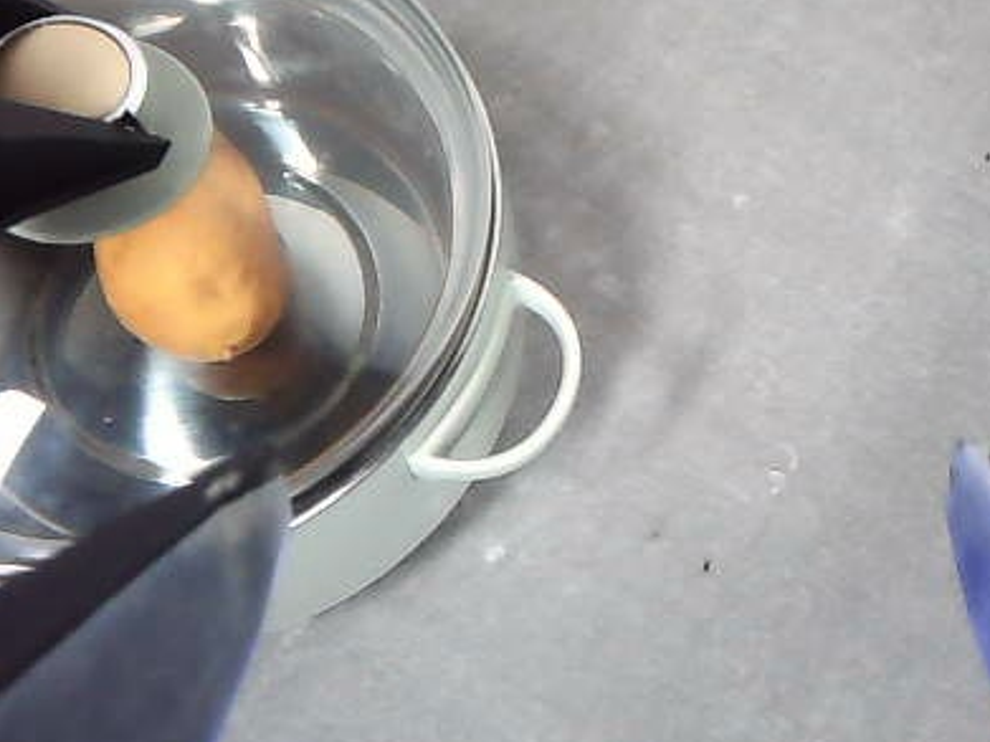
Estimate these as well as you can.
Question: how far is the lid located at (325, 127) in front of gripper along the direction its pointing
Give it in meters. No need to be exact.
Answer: 0.32 meters from the fingertips.

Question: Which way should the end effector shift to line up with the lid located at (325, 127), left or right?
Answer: Confirmed: left.

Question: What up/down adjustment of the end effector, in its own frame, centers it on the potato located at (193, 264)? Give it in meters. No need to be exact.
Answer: It's 0.07 meters down.

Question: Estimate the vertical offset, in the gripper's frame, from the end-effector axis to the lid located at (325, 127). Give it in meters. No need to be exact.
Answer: Move the gripper 0.05 meters down.

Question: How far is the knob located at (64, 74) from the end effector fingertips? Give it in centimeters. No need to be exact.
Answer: Approximately 25 centimeters.

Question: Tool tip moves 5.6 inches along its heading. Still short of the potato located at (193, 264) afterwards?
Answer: Yes.

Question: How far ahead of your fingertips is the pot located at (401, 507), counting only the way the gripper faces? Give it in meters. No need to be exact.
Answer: 0.21 meters from the fingertips.

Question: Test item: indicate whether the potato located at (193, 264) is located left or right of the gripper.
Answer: My answer: left.

